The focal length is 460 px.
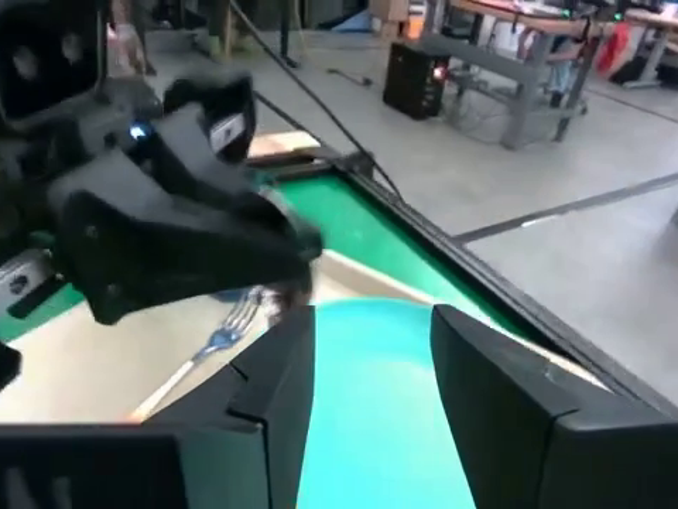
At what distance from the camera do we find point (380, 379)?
0.400 m

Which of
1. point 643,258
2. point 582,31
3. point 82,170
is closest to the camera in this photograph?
point 82,170

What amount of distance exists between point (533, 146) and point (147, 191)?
3.663 metres

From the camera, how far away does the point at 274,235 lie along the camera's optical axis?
156 mm

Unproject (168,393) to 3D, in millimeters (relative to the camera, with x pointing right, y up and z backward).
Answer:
(-137, -112, -371)

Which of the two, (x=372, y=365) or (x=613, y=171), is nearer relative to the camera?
(x=372, y=365)

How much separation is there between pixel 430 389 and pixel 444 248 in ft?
0.721

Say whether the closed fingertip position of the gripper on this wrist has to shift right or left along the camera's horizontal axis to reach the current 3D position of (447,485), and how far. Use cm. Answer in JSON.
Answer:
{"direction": "right", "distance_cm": 6.5}

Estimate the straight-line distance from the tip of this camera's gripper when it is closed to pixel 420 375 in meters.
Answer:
0.317

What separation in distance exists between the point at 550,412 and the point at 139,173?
0.471 feet

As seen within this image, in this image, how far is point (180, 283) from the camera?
164 millimetres

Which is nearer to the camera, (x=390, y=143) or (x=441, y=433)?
(x=441, y=433)

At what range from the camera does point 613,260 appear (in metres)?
2.255

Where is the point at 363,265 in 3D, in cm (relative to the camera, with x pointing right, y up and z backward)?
(2.9, -1.2, -54.9)

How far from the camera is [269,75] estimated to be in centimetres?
408.9

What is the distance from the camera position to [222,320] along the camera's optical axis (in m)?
0.445

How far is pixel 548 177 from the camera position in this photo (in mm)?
2977

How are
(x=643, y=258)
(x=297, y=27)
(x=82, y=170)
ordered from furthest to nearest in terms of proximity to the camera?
(x=297, y=27)
(x=643, y=258)
(x=82, y=170)

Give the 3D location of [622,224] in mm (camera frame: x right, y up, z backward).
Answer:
(1584, 170, -2568)

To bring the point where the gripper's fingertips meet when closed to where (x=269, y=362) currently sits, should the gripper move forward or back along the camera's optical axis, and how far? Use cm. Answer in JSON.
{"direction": "back", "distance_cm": 3.4}

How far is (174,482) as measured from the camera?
0.119ft

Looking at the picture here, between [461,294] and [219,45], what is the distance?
4.509 m

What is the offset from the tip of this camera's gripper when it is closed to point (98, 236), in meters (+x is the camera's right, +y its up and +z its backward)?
(-0.090, 0.024, -0.042)

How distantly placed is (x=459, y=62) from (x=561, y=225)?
1.755 metres

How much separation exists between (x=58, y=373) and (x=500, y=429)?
399mm

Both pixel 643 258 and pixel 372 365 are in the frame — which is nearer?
pixel 372 365

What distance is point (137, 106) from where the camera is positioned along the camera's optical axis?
7.11 inches
